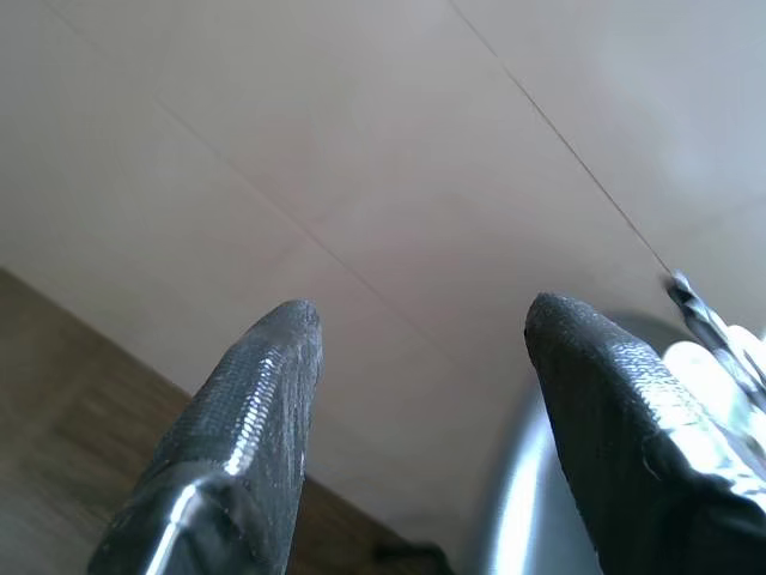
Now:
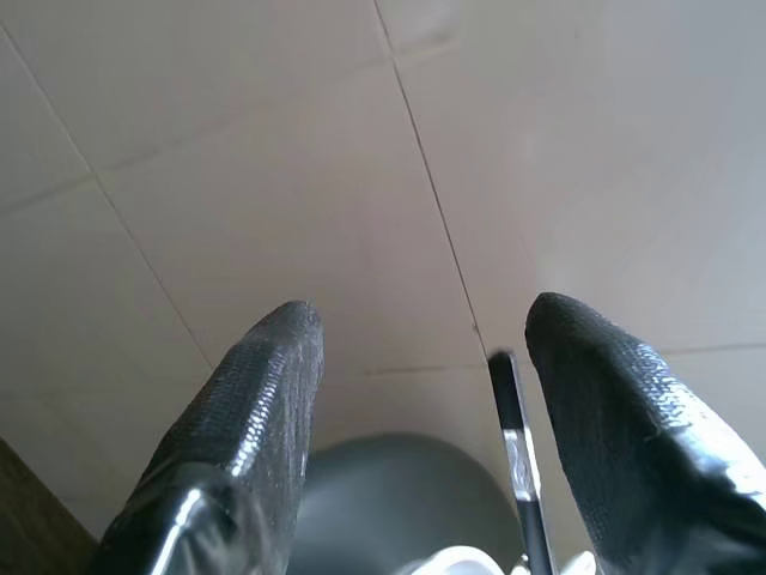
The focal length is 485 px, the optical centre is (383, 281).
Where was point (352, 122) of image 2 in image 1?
[549, 211]
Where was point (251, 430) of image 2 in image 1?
on the gripper
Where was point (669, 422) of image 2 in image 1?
on the gripper
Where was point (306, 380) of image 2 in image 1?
on the gripper
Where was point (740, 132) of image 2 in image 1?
out of view
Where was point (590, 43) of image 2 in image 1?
[708, 124]
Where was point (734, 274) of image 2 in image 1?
out of view
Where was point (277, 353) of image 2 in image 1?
on the gripper
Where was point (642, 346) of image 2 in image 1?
on the gripper
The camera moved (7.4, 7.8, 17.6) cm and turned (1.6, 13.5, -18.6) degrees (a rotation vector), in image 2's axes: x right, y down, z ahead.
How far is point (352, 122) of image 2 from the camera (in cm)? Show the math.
In image 1: (549, 211)
Lens distortion: small
Corrected for the turn = (549, 211) rotated by (-1.6, -13.5, 18.6) degrees = (441, 264)
Disparity in y = 264 - 122 = 142 px
Pixels from centre = 264 - 281 = -17 px
Depth = (focal length * move down - pixels from centre * move ahead) / disparity = (485 * 7.8 - (-17) * 17.6) / 142 = (3783 - (-299.2)) / 142 = 4082.2 / 142 = 28.7 cm
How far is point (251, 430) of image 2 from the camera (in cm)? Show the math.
In image 1: it moves with the camera, so can't triangulate
Depth by eye ≈ 6.1 cm
